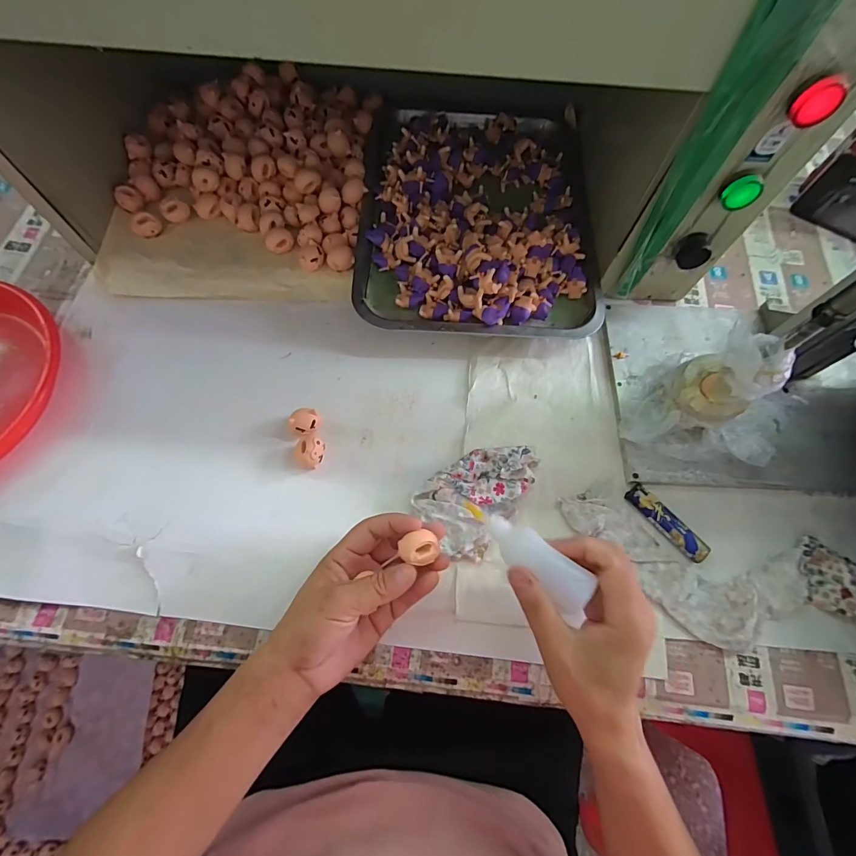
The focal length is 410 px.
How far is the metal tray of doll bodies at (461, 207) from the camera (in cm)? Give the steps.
Endpoints: (353, 270), (599, 272)
Real size ≈ 28.6 cm
Apparent size = √((599 - 353)² + (272 - 270)²) = 246 px
Distance = focal length · real size / apparent size = 410 · 28.6 / 246 = 47.7 cm
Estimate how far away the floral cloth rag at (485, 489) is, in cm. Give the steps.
Endpoints: (526, 446), (448, 557)
Real size ≈ 12.4 cm
Apparent size = √((526 - 448)² + (557 - 446)²) = 136 px
Distance = focal length · real size / apparent size = 410 · 12.4 / 136 = 37.4 cm
